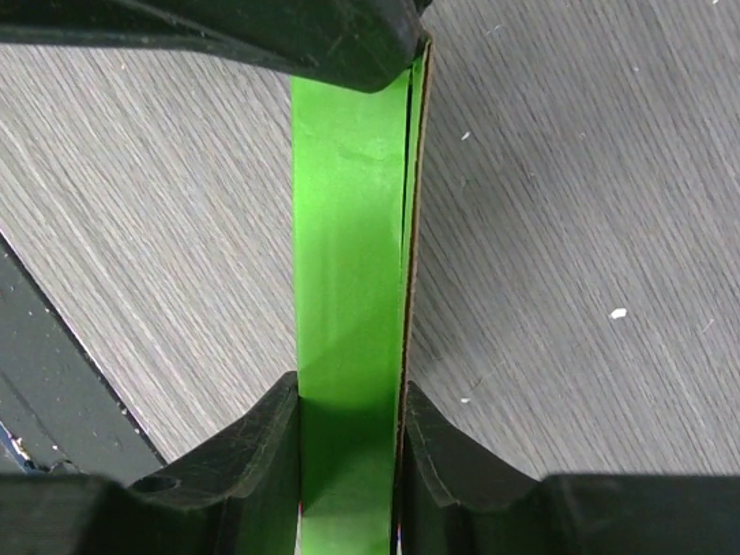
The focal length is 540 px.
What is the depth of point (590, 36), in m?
0.159
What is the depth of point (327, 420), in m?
0.119
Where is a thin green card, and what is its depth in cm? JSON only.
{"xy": [355, 139], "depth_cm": 9.9}
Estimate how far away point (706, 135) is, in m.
0.162
